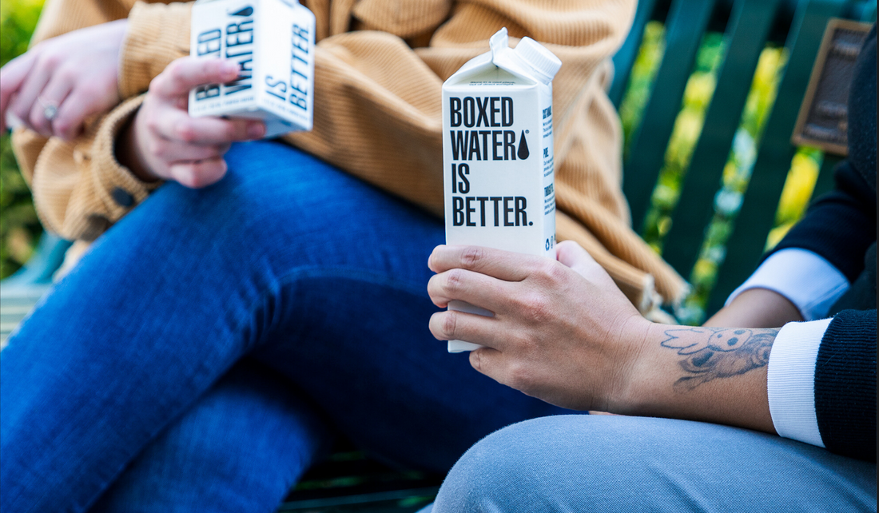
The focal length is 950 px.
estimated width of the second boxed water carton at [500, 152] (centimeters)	6.8
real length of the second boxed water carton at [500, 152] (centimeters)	20.5
